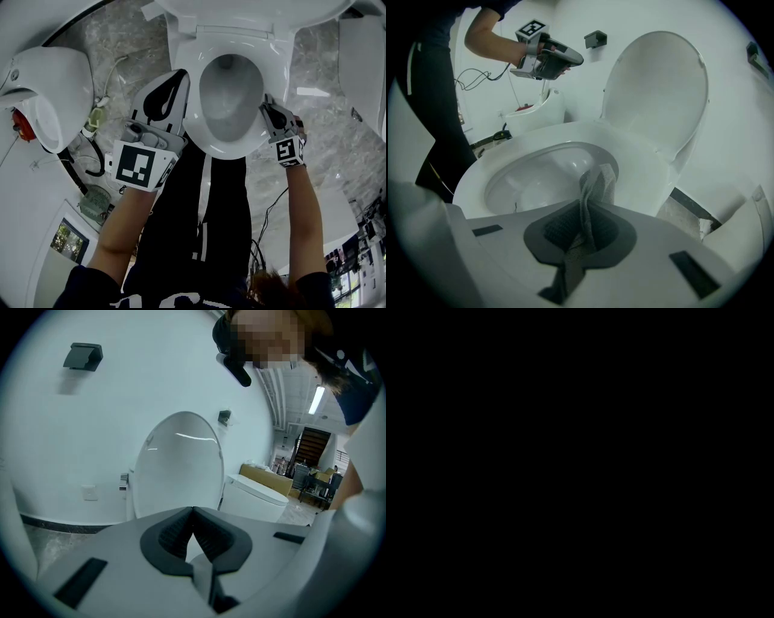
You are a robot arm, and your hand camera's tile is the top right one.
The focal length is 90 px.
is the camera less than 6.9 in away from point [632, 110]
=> no
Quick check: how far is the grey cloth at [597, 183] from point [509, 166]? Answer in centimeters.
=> 26.1 cm
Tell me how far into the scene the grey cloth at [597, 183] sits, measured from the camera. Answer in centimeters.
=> 11.0 cm
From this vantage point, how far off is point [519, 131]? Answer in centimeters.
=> 82.6 cm
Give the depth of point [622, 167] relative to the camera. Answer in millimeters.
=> 195 mm
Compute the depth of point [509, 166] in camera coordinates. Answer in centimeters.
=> 22.4 cm
